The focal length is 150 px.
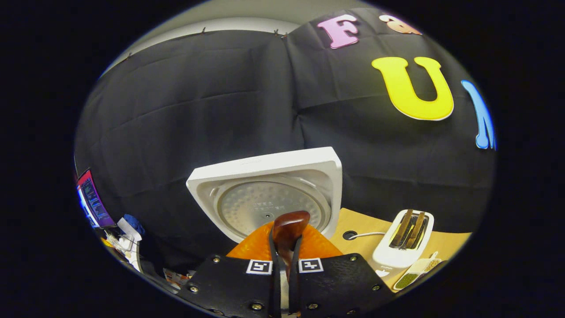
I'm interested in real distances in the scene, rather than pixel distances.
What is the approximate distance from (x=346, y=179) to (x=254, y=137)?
1.684 ft

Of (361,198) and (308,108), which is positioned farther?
(308,108)

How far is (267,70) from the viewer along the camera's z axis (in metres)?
0.618

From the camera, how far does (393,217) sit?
18.63 inches

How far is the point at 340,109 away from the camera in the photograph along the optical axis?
511 millimetres

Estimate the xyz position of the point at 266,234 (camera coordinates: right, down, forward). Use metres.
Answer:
(-0.015, 0.073, 0.109)

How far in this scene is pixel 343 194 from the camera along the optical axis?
60.9cm

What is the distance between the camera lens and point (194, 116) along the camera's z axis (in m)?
0.539

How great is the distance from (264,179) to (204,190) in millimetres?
98

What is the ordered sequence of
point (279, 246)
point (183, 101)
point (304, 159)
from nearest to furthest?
1. point (279, 246)
2. point (304, 159)
3. point (183, 101)

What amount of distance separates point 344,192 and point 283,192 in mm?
526

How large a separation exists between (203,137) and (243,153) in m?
0.231

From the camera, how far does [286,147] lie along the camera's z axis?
74.2 centimetres

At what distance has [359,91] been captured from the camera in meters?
0.433

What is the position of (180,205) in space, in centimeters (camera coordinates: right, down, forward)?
(-53.5, 26.3, 55.8)

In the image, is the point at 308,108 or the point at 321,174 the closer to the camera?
the point at 321,174

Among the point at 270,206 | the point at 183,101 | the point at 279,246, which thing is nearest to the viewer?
the point at 279,246

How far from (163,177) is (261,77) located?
0.777 meters

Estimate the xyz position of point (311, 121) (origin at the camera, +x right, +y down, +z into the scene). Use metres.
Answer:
(0.138, -0.218, 0.659)

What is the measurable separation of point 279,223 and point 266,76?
0.789 metres

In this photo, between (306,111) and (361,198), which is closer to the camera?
(361,198)

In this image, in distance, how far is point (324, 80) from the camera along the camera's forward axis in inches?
20.04

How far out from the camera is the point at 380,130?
1.399 feet
